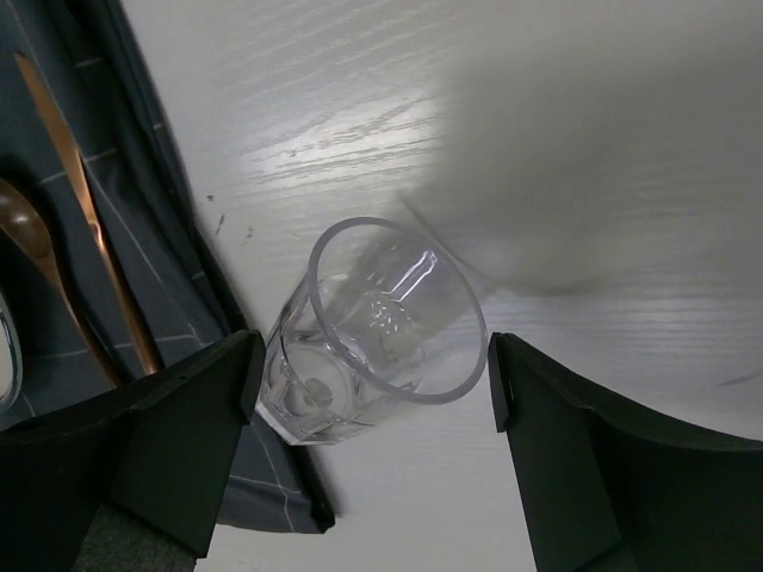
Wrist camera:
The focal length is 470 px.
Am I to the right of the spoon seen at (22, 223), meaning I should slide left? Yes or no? Yes
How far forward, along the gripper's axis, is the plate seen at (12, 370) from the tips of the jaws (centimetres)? Roughly 4.7 centimetres ahead of the tips.
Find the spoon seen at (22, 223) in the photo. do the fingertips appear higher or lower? The fingertips are lower in the photo.
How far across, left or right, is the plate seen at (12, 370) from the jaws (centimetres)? 20.7 centimetres left or so.
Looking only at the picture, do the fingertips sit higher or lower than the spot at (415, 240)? The fingertips are lower in the picture.
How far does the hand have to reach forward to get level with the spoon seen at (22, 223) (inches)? 3.1 inches from the fingertips.
